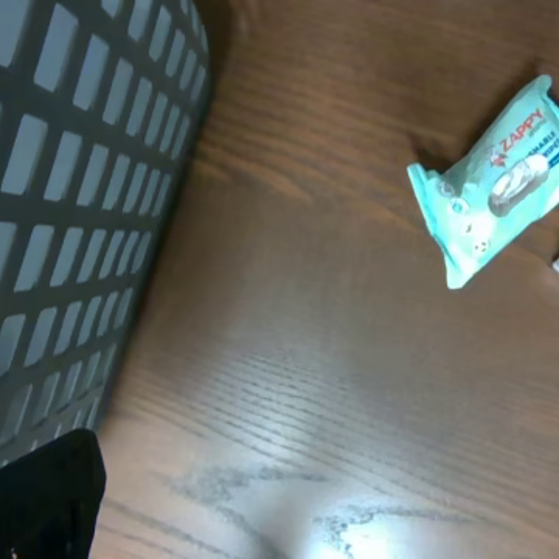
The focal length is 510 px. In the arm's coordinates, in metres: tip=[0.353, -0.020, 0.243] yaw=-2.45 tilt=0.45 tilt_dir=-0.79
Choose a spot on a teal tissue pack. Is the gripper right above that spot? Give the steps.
Teal tissue pack: at (527, 165)
Going straight down, the gripper lands at: (354, 326)
Offset right in the picture ≈ 0.103 m
Offset up in the picture ≈ 0.101 m
Picture right, in the arm's axes = (cos(yaw), sin(yaw)) = (cos(-2.45), sin(-2.45)) = (-0.770, -0.638)
Picture up, in the arm's axes = (-sin(yaw), cos(yaw)) = (0.638, -0.770)
Move = offset right · picture right + offset up · picture up = 0.103 · (-0.770, -0.638) + 0.101 · (0.638, -0.770) = (-0.015, -0.143) m
Goal = tip + move = (0.353, -0.020) + (-0.015, -0.143) = (0.338, -0.163) m
Distance to move = √((-0.015)² + (-0.143)²) = 0.144 m
Lined up (within 0.02 m)? 0.144 ≥ 0.02, so no
